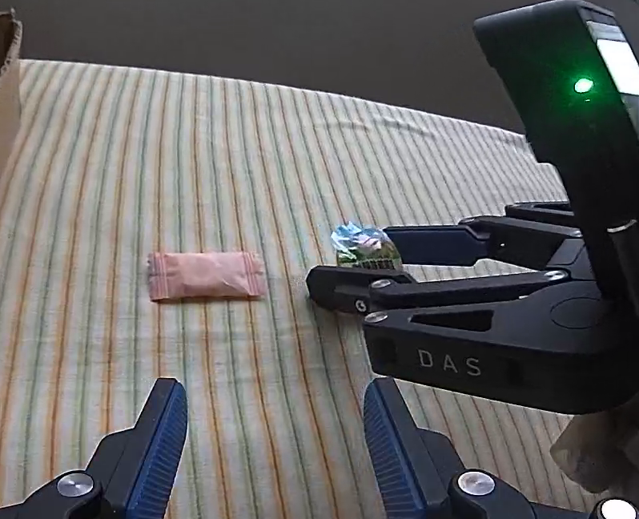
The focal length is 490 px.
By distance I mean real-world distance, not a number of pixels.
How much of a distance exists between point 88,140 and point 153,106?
0.051 meters

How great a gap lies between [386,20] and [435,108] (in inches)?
7.97

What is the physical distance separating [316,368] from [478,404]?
0.077m

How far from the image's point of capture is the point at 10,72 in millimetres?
168

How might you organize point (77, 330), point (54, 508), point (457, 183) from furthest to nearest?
1. point (457, 183)
2. point (77, 330)
3. point (54, 508)

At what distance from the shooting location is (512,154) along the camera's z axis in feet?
1.260

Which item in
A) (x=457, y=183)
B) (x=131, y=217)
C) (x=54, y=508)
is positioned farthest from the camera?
(x=457, y=183)

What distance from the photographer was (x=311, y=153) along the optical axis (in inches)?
11.40

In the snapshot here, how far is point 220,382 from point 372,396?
8.1 centimetres

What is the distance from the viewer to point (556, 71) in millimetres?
99

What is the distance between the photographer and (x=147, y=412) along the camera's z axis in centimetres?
10.0

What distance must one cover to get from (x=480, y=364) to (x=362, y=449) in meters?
0.072

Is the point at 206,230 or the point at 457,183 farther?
the point at 457,183

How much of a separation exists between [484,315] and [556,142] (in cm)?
5.3

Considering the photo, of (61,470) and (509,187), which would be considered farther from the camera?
(509,187)

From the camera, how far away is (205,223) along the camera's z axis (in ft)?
0.741

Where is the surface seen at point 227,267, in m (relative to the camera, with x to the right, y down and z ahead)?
(-0.039, 0.004, 0.208)

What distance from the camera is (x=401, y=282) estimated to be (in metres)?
0.183

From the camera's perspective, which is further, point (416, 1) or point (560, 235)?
point (416, 1)

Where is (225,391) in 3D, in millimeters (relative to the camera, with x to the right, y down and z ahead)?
(-34, 49, 175)

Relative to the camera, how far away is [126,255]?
0.653 ft

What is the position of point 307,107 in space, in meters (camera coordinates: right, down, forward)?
(-0.007, -0.103, 0.323)

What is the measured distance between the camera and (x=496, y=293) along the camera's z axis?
0.471ft
